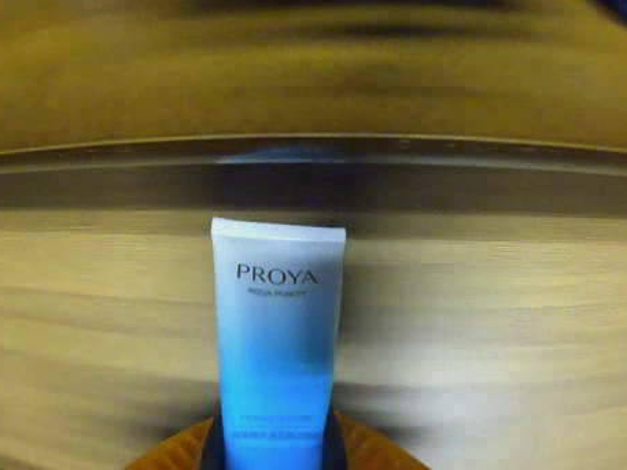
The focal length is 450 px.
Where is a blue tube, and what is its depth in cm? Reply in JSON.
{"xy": [276, 366], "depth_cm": 10.4}
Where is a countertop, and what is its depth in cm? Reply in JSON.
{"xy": [240, 65], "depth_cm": 10.0}
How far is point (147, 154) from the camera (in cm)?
10.0
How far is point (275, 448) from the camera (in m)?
0.113
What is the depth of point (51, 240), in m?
0.220
